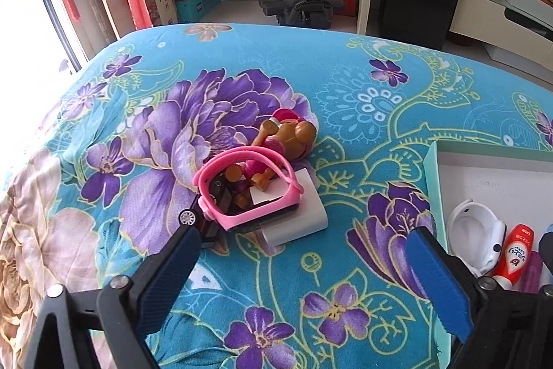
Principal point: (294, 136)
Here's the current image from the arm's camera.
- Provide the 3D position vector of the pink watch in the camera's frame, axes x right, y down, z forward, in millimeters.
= (-9, 30, 146)
